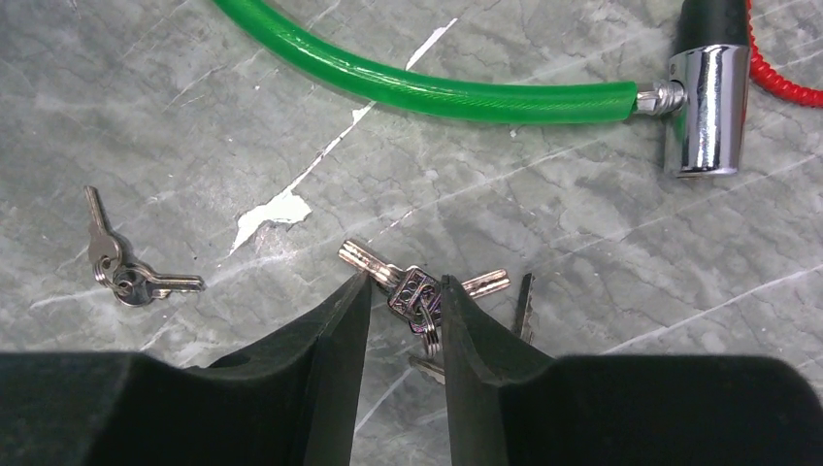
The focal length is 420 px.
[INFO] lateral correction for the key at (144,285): left
